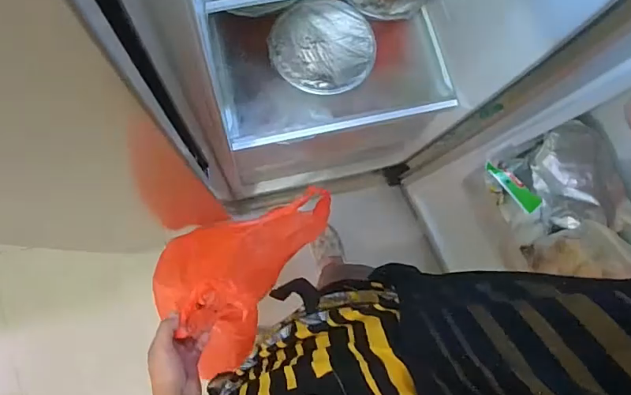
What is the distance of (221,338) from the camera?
0.61 meters

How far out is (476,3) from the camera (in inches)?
28.81

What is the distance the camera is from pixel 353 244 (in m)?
1.43

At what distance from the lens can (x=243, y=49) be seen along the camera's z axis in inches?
33.53

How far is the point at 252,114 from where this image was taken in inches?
35.06

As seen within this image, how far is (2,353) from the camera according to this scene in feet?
4.01

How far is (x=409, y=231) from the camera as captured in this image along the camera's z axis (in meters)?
1.40
